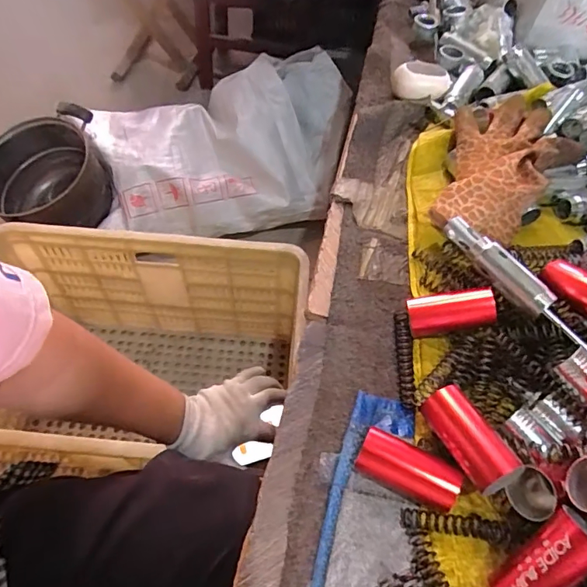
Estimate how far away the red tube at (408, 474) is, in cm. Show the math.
Endpoints: (360, 445), (458, 496)
Actual size ≈ 6.9 cm
Apparent size = √((458 − 360)² + (496 − 445)²) = 110 px
Focal length ≈ 470 px
Distance from the camera = focal length × actual size ÷ apparent size = 470 × 6.9 ÷ 110 = 29.5 cm
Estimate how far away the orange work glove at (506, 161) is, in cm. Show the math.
Endpoints: (540, 103), (439, 228)
Actual size ≈ 15.0 cm
Apparent size = √((540 − 439)² + (228 − 103)²) = 161 px
Distance from the camera = focal length × actual size ÷ apparent size = 470 × 15.0 ÷ 161 = 43.8 cm
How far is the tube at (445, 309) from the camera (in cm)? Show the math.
Endpoints: (408, 319), (496, 306)
Actual size ≈ 6.8 cm
Apparent size = √((496 − 408)² + (319 − 306)²) = 89 px
Distance from the camera = focal length × actual size ÷ apparent size = 470 × 6.8 ÷ 89 = 35.9 cm
